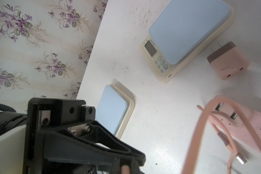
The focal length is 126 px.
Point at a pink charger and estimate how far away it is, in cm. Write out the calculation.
Position in the image: (227, 61)
Opposite edges: (218, 48), (236, 72)
Apparent size = √((236 − 218)² + (72 − 48)²) = 30 px
Actual size ≈ 4.7 cm
Distance from the camera = focal length × actual size ÷ apparent size = 126 × 4.7 ÷ 30 = 19.7 cm
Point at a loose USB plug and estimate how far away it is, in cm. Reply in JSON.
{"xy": [241, 159], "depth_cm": 19.7}
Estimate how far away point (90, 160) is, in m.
0.099
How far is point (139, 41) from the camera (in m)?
0.387
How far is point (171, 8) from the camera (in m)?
0.285
